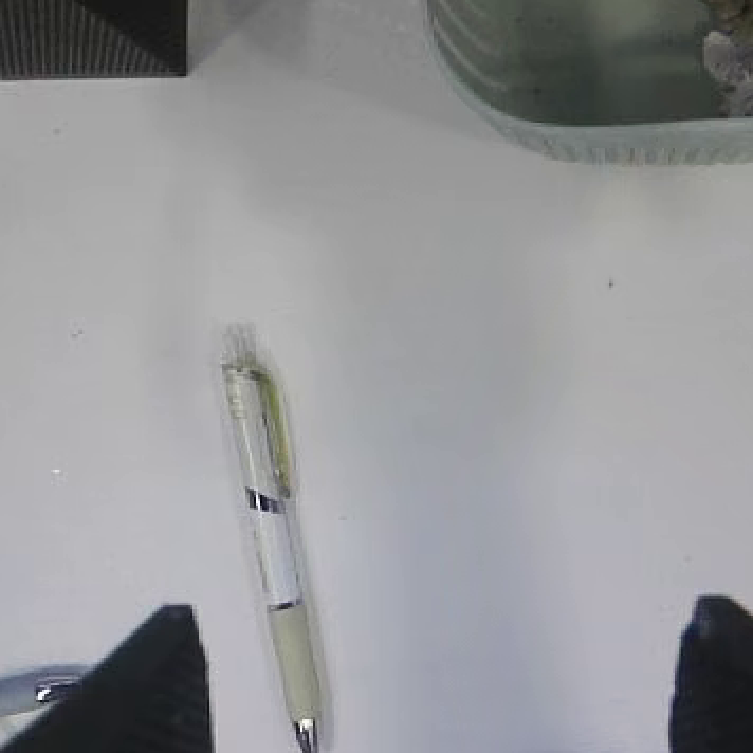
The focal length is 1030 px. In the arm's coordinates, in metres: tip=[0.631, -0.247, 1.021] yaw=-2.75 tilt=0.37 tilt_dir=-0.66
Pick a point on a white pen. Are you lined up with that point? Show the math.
White pen: at (254, 400)
Where the gripper would land: (549, 414)
Gap right in the picture ≈ -0.100 m
Gap up in the picture ≈ 0.004 m
Picture right, in the arm's axes = (cos(yaw), sin(yaw)) = (cos(-2.75), sin(-2.75)) = (-0.924, -0.382)
Picture up, in the arm's axes = (-sin(yaw), cos(yaw)) = (0.382, -0.924)
Move = gap right × picture right + gap up × picture up = -0.100 × (-0.924, -0.382) + 0.004 × (0.382, -0.924) = (0.094, 0.035) m
Target = tip + move = (0.631, -0.247) + (0.094, 0.035) = (0.725, -0.212) m
Length of the move = √(0.094² + 0.035²) = 0.100 m
Lined up (within 0.02 m)? 0.100 ≥ 0.02, so no
